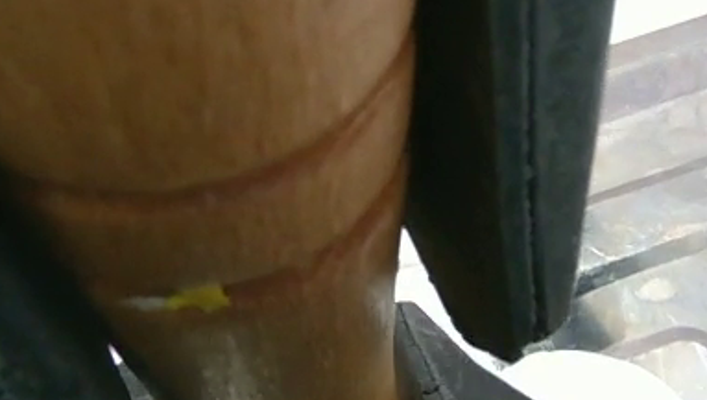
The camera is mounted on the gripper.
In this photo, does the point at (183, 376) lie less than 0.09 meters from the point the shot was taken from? Yes.
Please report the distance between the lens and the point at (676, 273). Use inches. Approx. 8.5 inches.
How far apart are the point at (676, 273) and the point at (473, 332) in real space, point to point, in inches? Approx. 6.6 inches.
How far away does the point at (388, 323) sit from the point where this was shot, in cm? Approx. 7.3 centimeters.
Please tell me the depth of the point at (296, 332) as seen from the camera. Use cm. Approx. 6.1 centimeters.
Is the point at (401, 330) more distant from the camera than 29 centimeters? No.
